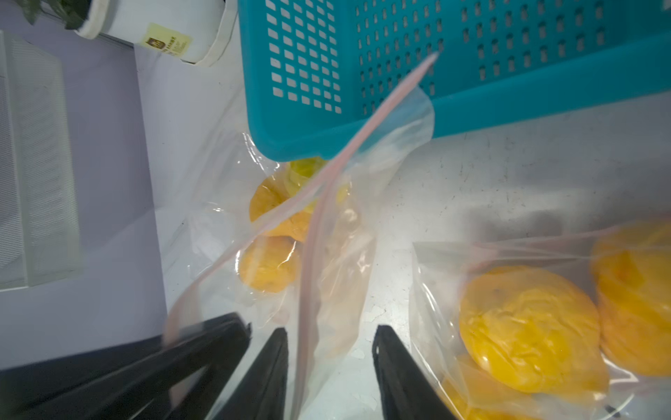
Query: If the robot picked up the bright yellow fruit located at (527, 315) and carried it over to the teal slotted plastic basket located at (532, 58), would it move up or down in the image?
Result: up
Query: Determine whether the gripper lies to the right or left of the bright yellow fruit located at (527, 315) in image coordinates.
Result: left
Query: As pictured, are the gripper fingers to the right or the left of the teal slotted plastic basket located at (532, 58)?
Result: left
